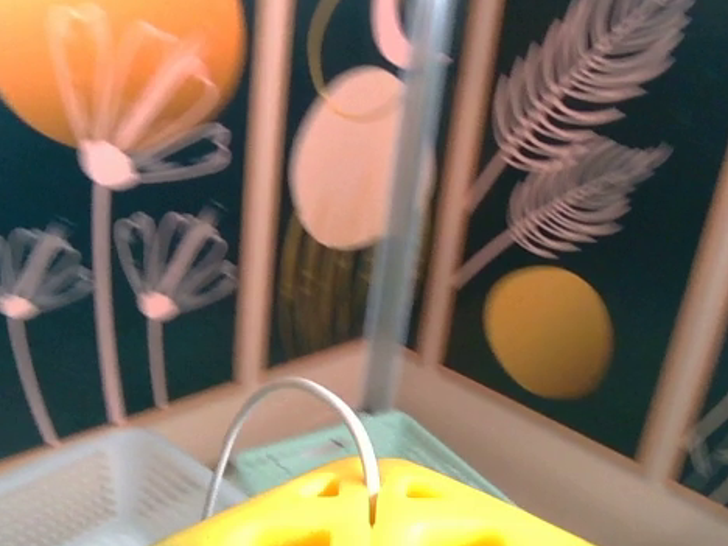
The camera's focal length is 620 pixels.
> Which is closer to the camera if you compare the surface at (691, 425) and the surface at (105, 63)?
The surface at (105, 63) is closer.
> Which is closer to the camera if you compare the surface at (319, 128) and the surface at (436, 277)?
The surface at (319, 128) is closer.
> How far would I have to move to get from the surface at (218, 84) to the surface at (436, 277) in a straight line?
Around 17.1 inches, point to point.
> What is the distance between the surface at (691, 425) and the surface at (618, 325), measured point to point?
Roughly 5.4 inches in a straight line.
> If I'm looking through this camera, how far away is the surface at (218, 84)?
Roughly 26.0 inches from the viewpoint.
